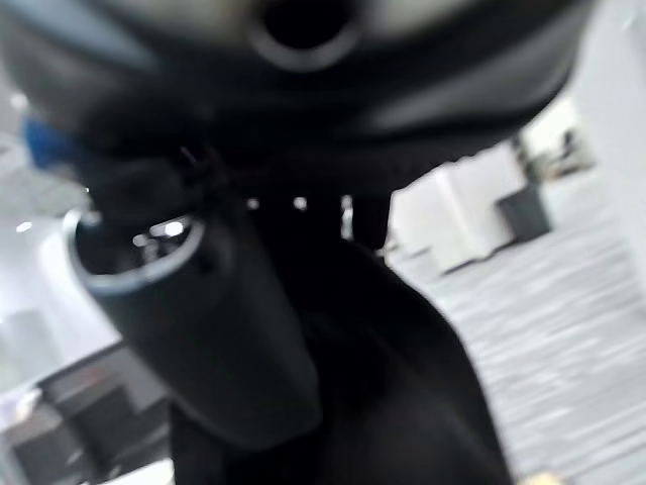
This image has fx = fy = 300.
What's the z-distance of the point at (68, 238) from the camera in m? roughly 0.067 metres
For this image, determine the depth of the point at (196, 416). In m, please. roughly 0.074 metres
From this vantage point, how far off is the point at (300, 341) in m? roughly 0.075 metres
Compute the depth of the point at (400, 175) in camera coordinates. In m, please. roughly 0.072 metres
I want to know how far the point at (397, 400) is from the camera. In m, please. roughly 0.079 metres
Given 0.039 metres, is the point at (271, 394) nearer the camera than that? no
How far away does the point at (427, 380) sit from the point where this was shot in m? roughly 0.083 metres
